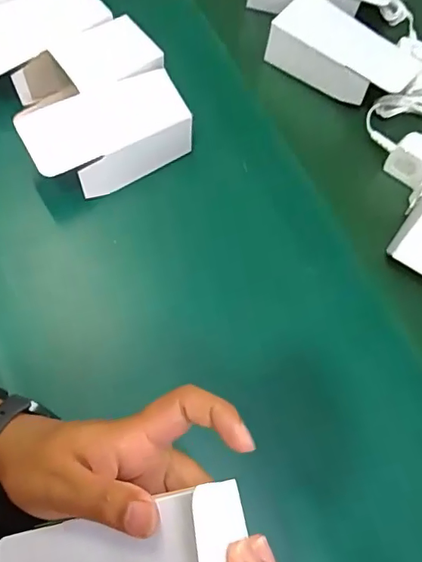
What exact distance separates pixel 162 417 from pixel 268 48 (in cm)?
45.6

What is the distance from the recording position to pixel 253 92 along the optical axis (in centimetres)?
60.1

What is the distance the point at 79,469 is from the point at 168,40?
55.2cm

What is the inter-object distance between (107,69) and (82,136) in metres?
0.078

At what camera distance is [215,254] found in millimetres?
654

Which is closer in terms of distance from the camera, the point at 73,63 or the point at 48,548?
the point at 48,548

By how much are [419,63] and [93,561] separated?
0.541 metres

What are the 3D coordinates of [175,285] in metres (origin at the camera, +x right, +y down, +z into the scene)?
(-0.051, 0.009, 0.668)

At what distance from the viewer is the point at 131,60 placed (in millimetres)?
496

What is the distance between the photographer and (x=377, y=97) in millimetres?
544

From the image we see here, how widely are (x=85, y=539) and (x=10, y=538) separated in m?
0.055

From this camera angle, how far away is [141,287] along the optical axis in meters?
0.666

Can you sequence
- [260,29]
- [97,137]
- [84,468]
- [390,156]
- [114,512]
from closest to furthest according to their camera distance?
[114,512] → [84,468] → [97,137] → [390,156] → [260,29]

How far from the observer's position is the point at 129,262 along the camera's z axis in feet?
2.143

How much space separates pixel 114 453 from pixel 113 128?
31.2cm

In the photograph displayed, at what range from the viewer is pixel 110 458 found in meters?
0.239

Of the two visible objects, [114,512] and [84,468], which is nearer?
[114,512]

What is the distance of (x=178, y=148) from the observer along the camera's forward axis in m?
0.494

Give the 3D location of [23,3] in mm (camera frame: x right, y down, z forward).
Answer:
(-181, -258, 507)

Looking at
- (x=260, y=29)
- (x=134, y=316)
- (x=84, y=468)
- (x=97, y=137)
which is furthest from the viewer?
(x=134, y=316)

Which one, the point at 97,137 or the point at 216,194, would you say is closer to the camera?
the point at 97,137

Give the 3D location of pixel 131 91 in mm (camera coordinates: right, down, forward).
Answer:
(-76, -168, 483)

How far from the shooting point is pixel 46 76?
0.498 meters
